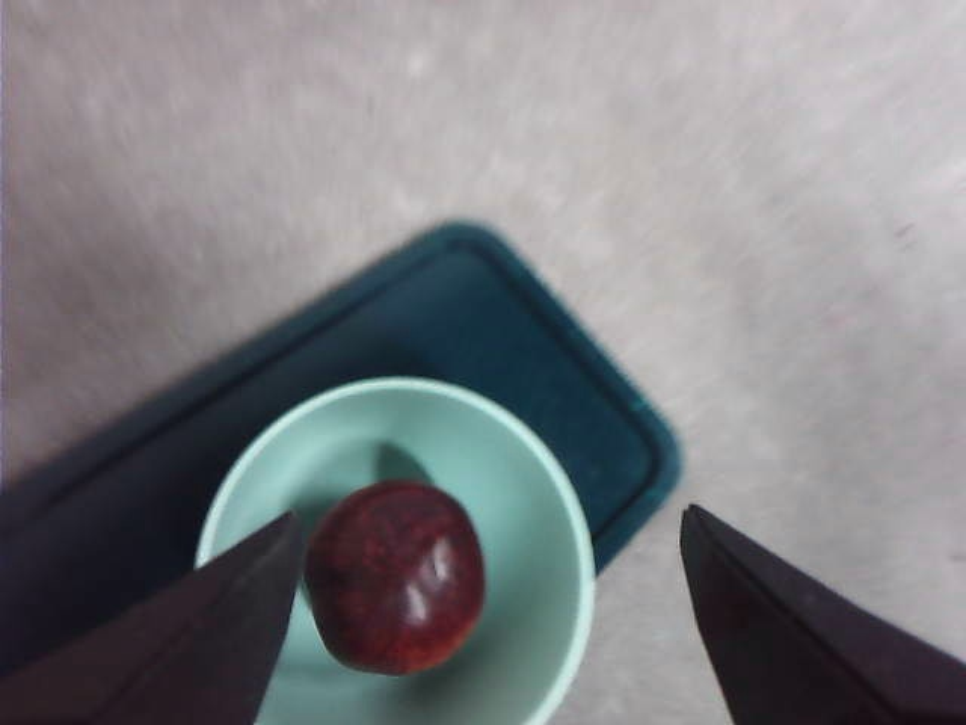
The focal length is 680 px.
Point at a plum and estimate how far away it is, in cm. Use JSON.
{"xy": [397, 577], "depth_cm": 20.4}
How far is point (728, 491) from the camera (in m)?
0.32
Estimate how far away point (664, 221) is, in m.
0.37
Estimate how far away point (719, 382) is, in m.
0.34
